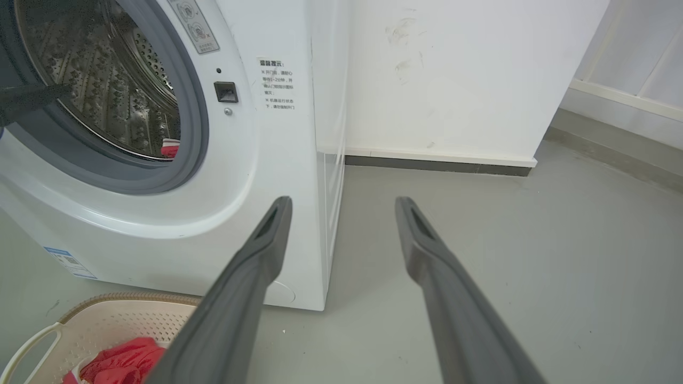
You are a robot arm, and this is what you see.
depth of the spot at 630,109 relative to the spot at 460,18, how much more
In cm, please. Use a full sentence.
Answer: Taking the spot at 460,18 as the reference, the spot at 630,109 is farther away by 33.6 cm.
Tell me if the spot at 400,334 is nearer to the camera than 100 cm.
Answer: Yep
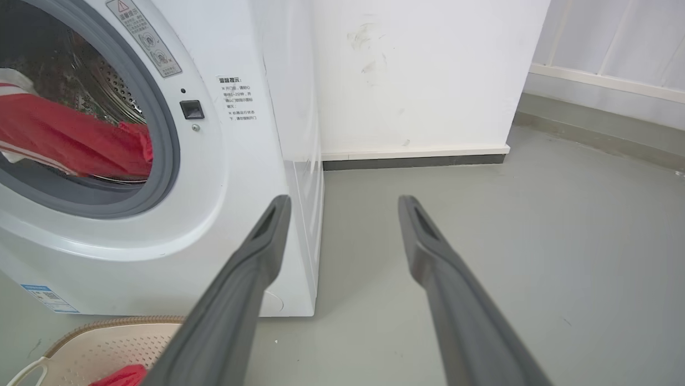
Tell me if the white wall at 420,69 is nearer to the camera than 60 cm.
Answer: Nope
